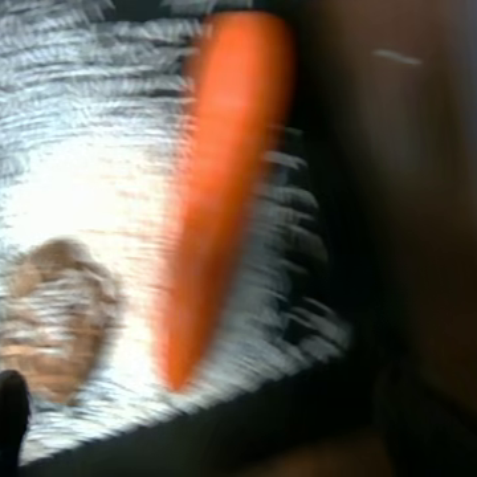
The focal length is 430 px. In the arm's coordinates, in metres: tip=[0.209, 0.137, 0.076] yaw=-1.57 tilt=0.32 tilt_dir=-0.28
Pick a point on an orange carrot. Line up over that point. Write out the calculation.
Orange carrot: at (243, 65)
Going straight down, the gripper lands at: (184, 300)
Gap right in the image ≈ 0.017 m
Gap up in the image ≈ 0.082 m
Image right, in the arm's axes = (cos(yaw), sin(yaw)) = (cos(-1.57), sin(-1.57)) = (0.001, -1.000)
Image up, in the arm's axes = (-sin(yaw), cos(yaw)) = (1.000, 0.001)
Move = gap right * image right + gap up * image up = 0.017 * (0.001, -1.000) + 0.082 * (1.000, 0.001) = (0.082, -0.017) m
Target = tip + move = (0.209, 0.137) + (0.082, -0.017) = (0.291, 0.120) m
Length of the move = sqrt(0.082^2 + (-0.017)^2) = 0.084 m
Lined up before moving (within 0.02 m)? 0.084 >= 0.02, so no
